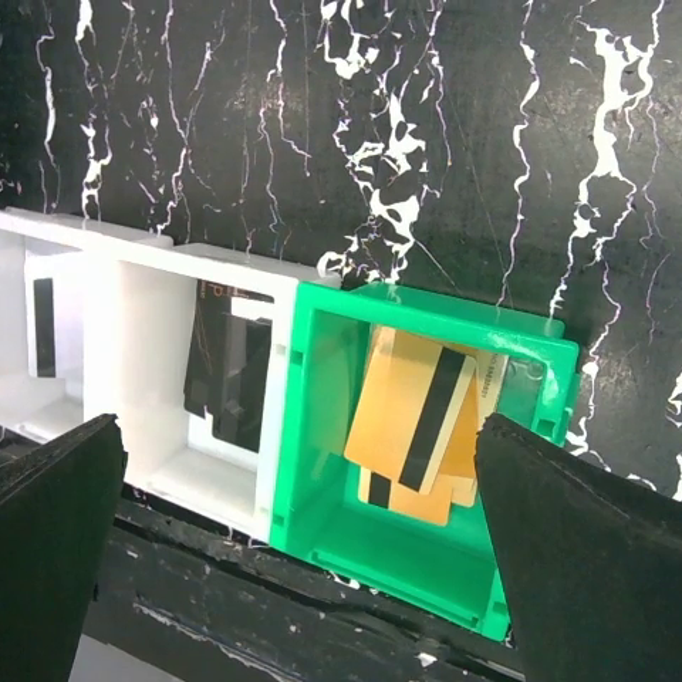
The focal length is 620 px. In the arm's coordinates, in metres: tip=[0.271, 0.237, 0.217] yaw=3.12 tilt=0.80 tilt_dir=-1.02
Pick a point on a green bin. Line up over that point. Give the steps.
Green bin: pixel (426, 561)
Where the gripper would land: (427, 330)
Gap right in the image ~ -0.014 m
Gap up in the image ~ -0.146 m
Image right, in the arm's axes = (cos(yaw), sin(yaw)) = (cos(3.12), sin(3.12)) = (-1.000, 0.022)
Image up, in the arm's axes = (-sin(yaw), cos(yaw)) = (-0.022, -1.000)
Move = gap right * image right + gap up * image up = -0.014 * (-1.000, 0.022) + (-0.146) * (-0.022, -1.000) = (0.017, 0.146) m
Target = tip + move = (0.271, 0.237) + (0.017, 0.146) = (0.288, 0.383) m
Length of the move = sqrt(0.017**2 + 0.146**2) = 0.147 m
Lined up before the move (within 0.02 m)? 0.147 >= 0.02, so no
